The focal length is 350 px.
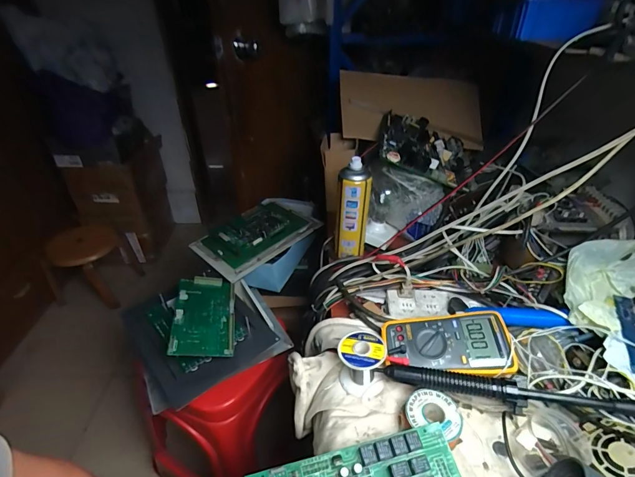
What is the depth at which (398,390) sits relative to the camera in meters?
0.497

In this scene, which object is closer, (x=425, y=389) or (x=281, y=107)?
(x=425, y=389)

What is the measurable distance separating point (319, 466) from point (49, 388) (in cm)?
128.1

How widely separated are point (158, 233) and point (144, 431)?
83.2cm

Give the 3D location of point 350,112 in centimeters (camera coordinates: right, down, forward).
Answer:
(8.5, -31.9, 89.3)

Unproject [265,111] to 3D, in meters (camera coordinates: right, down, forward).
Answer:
(-0.184, -0.450, 1.246)

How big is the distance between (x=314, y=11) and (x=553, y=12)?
0.554 m

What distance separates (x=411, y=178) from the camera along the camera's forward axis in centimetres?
75.4

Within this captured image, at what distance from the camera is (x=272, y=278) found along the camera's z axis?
2.903ft

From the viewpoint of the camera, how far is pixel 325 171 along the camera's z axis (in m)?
0.843

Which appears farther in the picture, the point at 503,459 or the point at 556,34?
the point at 556,34

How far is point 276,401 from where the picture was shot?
36.77 inches

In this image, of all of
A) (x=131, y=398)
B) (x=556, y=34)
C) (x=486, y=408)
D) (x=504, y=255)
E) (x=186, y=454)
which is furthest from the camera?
(x=131, y=398)

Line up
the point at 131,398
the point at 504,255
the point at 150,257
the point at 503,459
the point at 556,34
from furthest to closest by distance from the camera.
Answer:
the point at 150,257 > the point at 131,398 > the point at 504,255 > the point at 556,34 > the point at 503,459

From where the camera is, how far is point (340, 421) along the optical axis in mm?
460

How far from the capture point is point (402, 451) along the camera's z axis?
0.382 metres

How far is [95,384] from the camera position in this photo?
3.975 ft

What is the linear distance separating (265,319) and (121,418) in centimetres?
72.8

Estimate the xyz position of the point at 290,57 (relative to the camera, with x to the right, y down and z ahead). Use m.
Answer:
(-0.080, -0.531, 1.032)

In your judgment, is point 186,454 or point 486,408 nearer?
point 486,408

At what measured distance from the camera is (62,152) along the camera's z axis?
1311mm

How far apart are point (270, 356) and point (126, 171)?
105.0 cm

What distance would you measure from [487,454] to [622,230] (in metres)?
0.453
